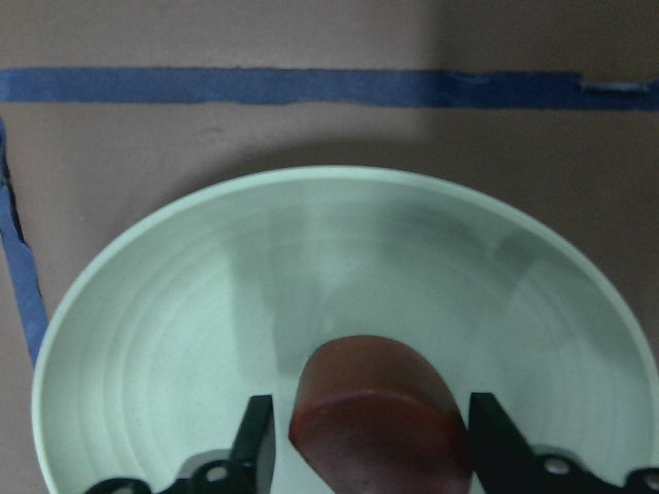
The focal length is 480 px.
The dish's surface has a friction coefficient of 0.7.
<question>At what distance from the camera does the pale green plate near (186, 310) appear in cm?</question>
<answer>Estimated at 15.9 centimeters.</answer>
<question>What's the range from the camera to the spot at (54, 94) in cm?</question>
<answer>Somewhere near 14.1 centimeters.</answer>
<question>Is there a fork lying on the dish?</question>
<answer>No, there is no fork on the dish.</answer>
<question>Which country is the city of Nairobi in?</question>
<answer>Nairobi is in Kenya.</answer>
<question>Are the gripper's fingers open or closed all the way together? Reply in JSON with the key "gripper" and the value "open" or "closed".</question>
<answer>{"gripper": "open"}</answer>
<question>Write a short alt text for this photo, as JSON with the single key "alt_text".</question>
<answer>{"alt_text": "A reddish-brown object between two black gripper fingers over a pale green dish, with blue tape on the brown surface behind."}</answer>
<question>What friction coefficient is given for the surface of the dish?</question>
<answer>0.7</answer>
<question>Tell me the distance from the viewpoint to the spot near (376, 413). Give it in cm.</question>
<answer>About 12.9 centimeters from the camera.</answer>
